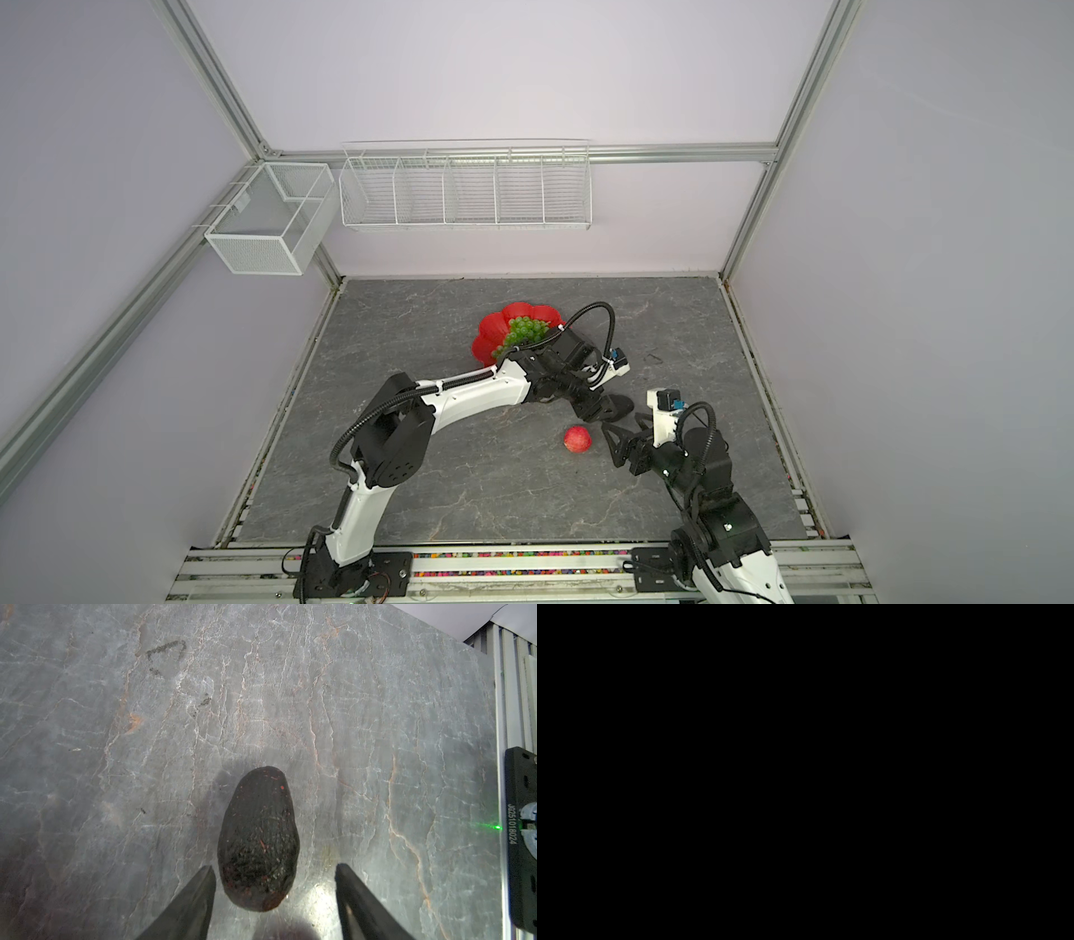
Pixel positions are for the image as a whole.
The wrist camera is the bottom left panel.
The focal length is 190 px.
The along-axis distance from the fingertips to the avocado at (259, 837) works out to 1.5 cm.
